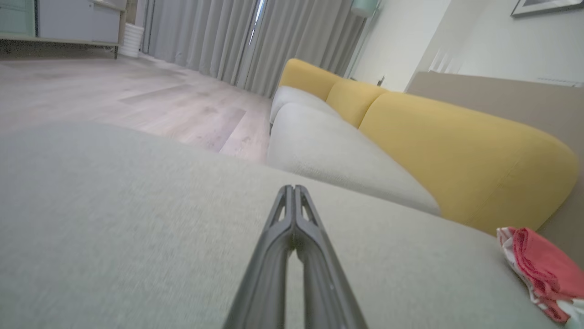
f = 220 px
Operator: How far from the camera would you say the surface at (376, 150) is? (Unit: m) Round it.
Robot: 1.0m
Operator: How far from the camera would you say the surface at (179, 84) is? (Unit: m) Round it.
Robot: 2.3m
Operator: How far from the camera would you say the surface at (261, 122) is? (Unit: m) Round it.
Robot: 2.1m
